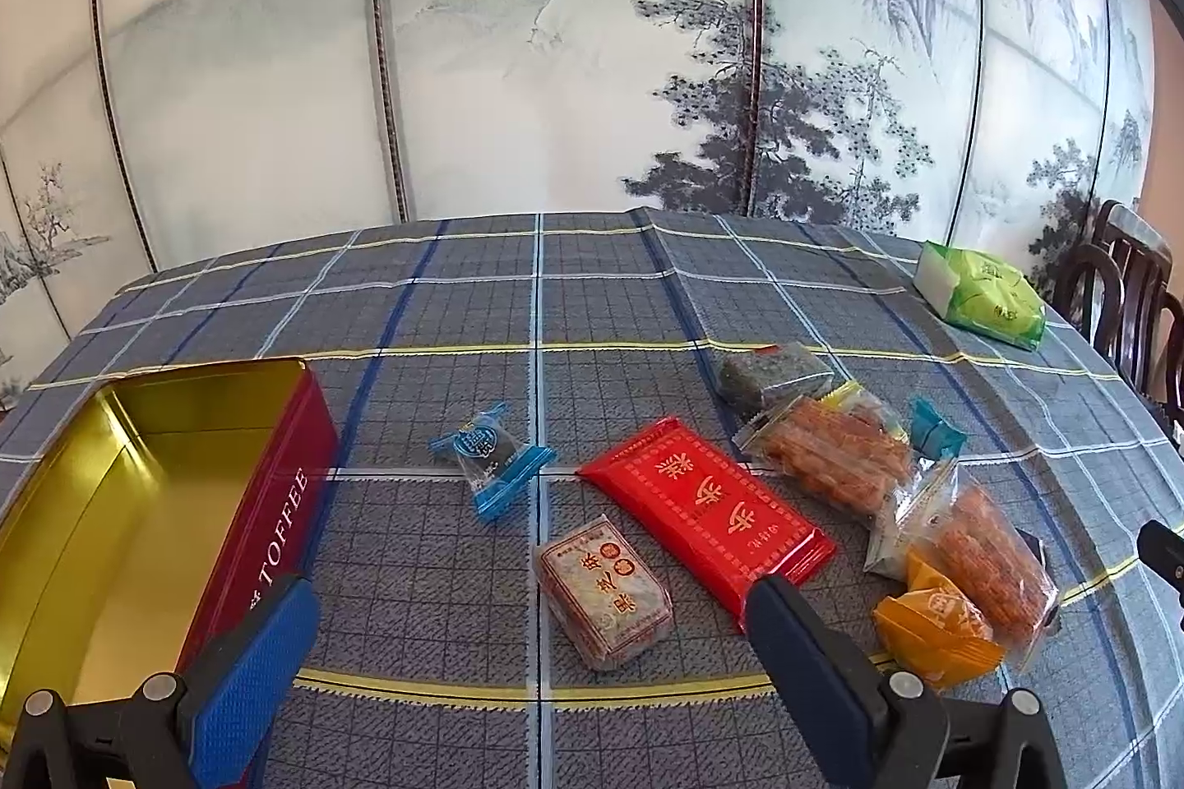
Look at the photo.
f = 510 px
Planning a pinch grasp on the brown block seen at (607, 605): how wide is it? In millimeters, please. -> 38 mm
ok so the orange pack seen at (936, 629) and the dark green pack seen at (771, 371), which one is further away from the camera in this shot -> The dark green pack
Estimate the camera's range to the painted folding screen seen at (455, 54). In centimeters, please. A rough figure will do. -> 52 cm
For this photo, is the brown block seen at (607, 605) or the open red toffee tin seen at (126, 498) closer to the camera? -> The brown block
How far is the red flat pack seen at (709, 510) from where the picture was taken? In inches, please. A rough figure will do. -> 8 in
